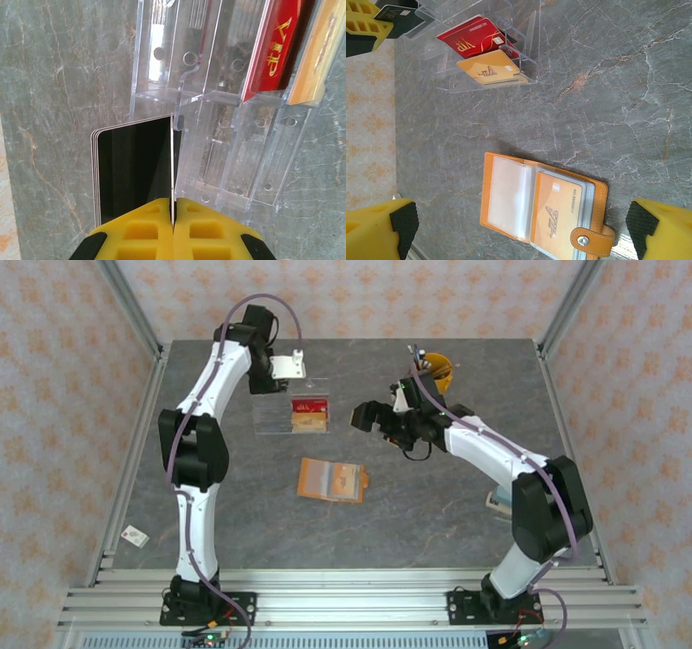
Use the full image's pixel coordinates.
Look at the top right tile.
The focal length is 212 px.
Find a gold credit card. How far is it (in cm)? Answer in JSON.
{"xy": [559, 214], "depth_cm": 22.1}
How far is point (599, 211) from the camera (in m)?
0.197
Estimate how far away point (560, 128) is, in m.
0.231
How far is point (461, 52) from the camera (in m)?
0.261
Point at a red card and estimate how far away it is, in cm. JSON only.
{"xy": [473, 36], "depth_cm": 22.7}
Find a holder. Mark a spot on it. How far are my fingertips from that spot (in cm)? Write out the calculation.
Where the fingertips would meet: pixel (522, 207), depth ≈ 9.3 cm
Holder: pixel (487, 216), depth ≈ 28.3 cm
Forward = object depth − fingertip depth = 28.3 − 9.3 = 19.0 cm
Right of the fingertips ≈ -4.5 cm
Down from the fingertips ≈ 8.4 cm
Distance = √(forward² + right² + down²) = √(19.0² + (-4.5)² + 8.4²) = 21.3 cm
